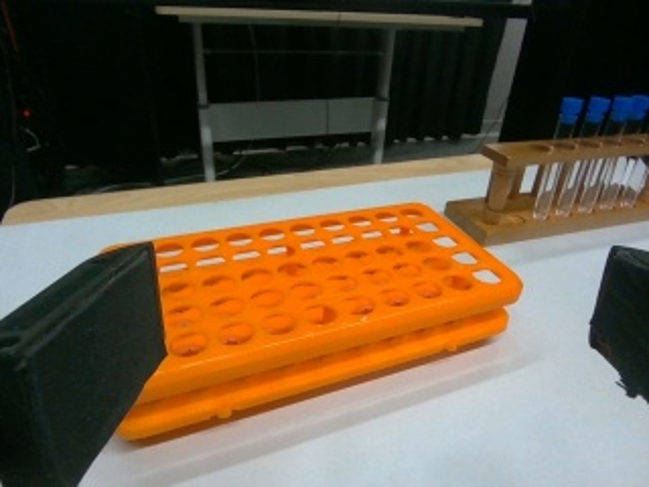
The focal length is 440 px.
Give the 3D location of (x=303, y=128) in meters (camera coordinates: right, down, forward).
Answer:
(-0.090, -0.489, 1.883)

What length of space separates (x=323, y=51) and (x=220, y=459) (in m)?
2.15

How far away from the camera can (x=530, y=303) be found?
1.084ft

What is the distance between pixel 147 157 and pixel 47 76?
521mm

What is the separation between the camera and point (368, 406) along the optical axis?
0.24 meters

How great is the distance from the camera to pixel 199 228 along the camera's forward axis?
0.41 meters

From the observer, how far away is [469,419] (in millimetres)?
239

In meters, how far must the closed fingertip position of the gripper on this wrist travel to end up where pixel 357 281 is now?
0.15

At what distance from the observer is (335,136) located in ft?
7.96

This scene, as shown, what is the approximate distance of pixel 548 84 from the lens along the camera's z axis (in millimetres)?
1393

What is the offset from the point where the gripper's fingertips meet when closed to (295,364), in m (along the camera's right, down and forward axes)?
(-0.027, 0.055, 0.116)

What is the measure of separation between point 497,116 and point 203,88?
2.00 metres

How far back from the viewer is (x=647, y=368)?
7.6 centimetres

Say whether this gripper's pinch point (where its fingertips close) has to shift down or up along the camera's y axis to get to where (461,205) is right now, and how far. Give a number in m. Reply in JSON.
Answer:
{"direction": "up", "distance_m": 0.045}

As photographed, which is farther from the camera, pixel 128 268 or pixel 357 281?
pixel 357 281

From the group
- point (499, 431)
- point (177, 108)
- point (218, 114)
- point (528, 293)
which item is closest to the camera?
point (499, 431)

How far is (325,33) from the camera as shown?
206.5 centimetres

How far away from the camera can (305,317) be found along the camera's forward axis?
233 mm

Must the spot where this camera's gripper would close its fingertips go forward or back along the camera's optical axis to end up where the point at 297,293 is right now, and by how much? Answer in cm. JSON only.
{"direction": "forward", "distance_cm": 14.2}

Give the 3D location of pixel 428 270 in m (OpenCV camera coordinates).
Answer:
(0.066, 0.017, 0.275)

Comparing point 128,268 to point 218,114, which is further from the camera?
point 218,114

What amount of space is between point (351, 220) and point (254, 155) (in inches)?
80.25

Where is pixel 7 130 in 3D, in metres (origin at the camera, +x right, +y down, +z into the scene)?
(-0.871, -0.309, 1.221)

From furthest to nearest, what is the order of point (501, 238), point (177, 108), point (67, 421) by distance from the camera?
point (177, 108)
point (501, 238)
point (67, 421)

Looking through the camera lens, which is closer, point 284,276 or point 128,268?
point 128,268

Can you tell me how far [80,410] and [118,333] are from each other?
1.4 centimetres

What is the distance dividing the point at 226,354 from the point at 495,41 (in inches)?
110.97
